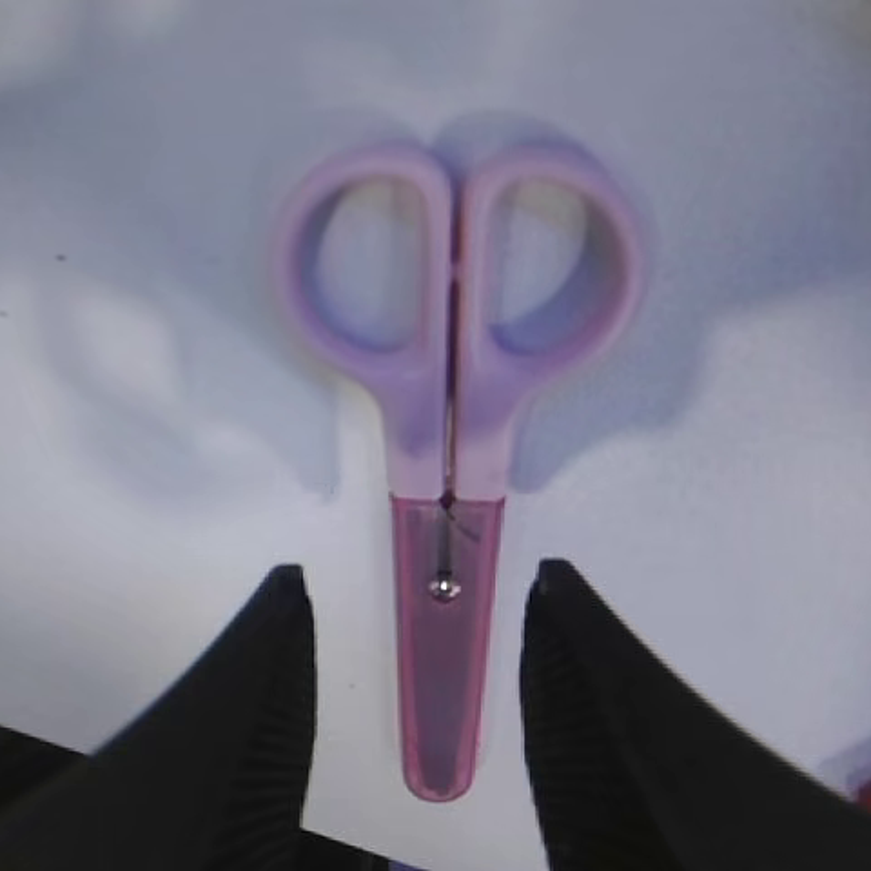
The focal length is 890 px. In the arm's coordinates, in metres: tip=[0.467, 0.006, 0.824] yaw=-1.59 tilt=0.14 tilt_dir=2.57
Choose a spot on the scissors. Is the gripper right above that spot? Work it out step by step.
Scissors: pixel (450, 391)
Going straight down, the gripper lands at: (421, 477)
Gap right in the image: about 0.005 m
Gap up in the image: about 0.013 m
Image right, in the arm's axes = (cos(yaw), sin(yaw)) = (cos(-1.59), sin(-1.59)) = (-0.019, -1.000)
Image up, in the arm's axes = (-sin(yaw), cos(yaw)) = (1.000, -0.019)
Move = gap right * image right + gap up * image up = 0.005 * (-0.019, -1.000) + 0.013 * (1.000, -0.019) = (0.013, -0.005) m
Target = tip + move = (0.467, 0.006) + (0.013, -0.005) = (0.480, 0.001) m
Length of the move = sqrt(0.013^2 + (-0.005)^2) = 0.014 m
Lined up (within 0.02 m)? 0.014 < 0.02, so yes
